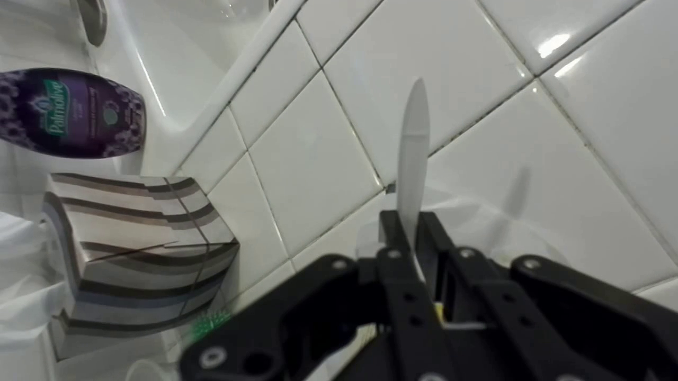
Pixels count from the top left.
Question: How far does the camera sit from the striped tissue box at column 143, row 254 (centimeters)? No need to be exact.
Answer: around 31 cm

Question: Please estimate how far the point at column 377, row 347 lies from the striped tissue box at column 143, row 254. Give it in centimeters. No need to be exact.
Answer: around 27 cm

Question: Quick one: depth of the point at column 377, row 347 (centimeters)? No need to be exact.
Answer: around 9 cm

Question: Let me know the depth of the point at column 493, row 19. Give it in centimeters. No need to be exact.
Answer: around 22 cm

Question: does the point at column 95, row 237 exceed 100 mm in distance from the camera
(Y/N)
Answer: Y

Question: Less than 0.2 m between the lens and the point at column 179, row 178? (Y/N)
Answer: N

